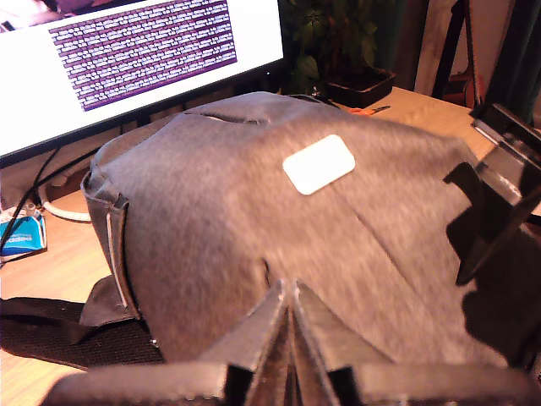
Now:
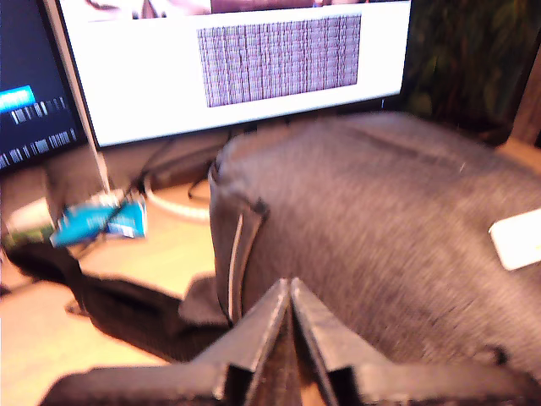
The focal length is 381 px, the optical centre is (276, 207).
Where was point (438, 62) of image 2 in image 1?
[316, 26]
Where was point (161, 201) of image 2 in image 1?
[60, 211]
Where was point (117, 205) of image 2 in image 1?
[10, 224]
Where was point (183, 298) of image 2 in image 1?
[85, 305]
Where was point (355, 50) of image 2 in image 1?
[227, 29]
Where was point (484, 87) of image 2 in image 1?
[364, 44]
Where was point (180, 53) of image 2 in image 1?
[37, 62]
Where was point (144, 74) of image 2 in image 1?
[3, 91]
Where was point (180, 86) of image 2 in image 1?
[46, 95]
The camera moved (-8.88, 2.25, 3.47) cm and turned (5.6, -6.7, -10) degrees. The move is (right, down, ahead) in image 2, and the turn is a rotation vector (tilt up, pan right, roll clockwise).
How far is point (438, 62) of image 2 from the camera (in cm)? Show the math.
Same point in image 1: (316, 26)
Lens distortion: small
Corrected for the turn = (316, 26) rotated by (-5.6, 6.7, 10) degrees = (387, 79)
Parallax in x = 387 − 438 = -51 px
Pixels from centre = 387 − 276 = 111 px
Depth = (focal length × move right − pixels from centre × move ahead) / parallax = (381 × (-8.88) − 111 × 3.47) / (-51) = (-3383.28 − 385.17) / (-51) = -3768.45 / (-51) = 73.9 cm
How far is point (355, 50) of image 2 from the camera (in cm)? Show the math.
Same point in image 1: (227, 29)
Lens distortion: small
Corrected for the turn = (227, 29) rotated by (-5.6, 6.7, 10) degrees = (300, 71)
Parallax in x = 300 − 355 = -55 px
Pixels from centre = 300 − 276 = 24 px
Depth = (focal length × move right − pixels from centre × move ahead) / parallax = (381 × (-8.88) − 24 × 3.47) / (-55) = (-3383.28 − 83.28) / (-55) = -3466.56 / (-55) = 63.0 cm
